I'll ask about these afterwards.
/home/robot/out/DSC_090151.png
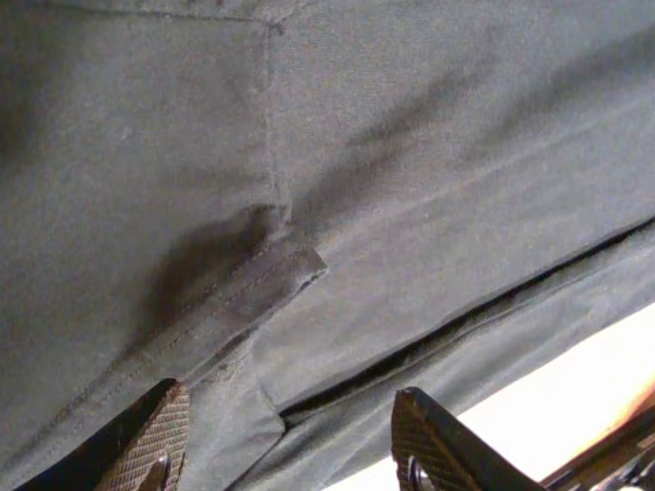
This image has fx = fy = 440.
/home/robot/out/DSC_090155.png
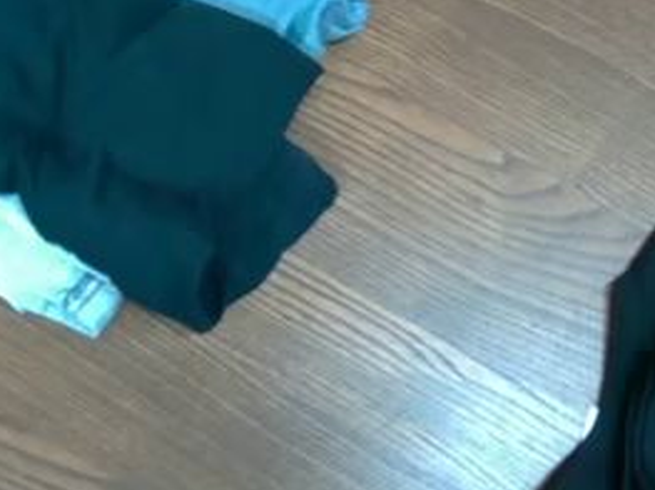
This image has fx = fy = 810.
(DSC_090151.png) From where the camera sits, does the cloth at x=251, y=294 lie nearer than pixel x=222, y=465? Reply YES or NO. YES.
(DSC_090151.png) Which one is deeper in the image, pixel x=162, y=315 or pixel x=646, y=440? Pixel x=646, y=440.
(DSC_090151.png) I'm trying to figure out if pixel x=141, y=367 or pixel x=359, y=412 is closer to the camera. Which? Pixel x=141, y=367.
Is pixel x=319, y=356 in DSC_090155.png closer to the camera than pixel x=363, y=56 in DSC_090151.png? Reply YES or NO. NO.
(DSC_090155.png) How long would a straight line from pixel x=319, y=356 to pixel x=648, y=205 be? 22.6 centimetres.
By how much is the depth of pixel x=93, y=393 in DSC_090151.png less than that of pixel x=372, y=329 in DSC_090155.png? 32.4 centimetres.
